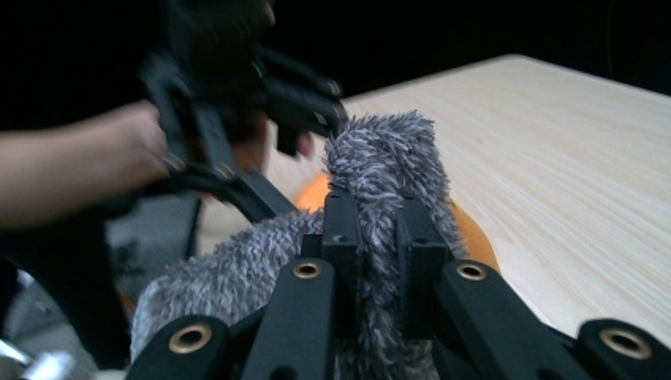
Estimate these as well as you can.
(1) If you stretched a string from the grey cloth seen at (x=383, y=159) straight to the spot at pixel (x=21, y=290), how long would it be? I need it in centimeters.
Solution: 176.5
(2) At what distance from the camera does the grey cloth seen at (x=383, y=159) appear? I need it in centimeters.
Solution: 10.1
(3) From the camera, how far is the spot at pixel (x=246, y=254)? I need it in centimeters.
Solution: 8.7
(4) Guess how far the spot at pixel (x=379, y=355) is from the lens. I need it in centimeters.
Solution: 7.6
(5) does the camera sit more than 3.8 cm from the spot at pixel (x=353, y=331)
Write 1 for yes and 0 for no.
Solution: 1
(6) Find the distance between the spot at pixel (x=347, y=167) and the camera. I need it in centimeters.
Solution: 10.0
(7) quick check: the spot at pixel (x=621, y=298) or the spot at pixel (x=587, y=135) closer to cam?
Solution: spot at pixel (x=621, y=298)
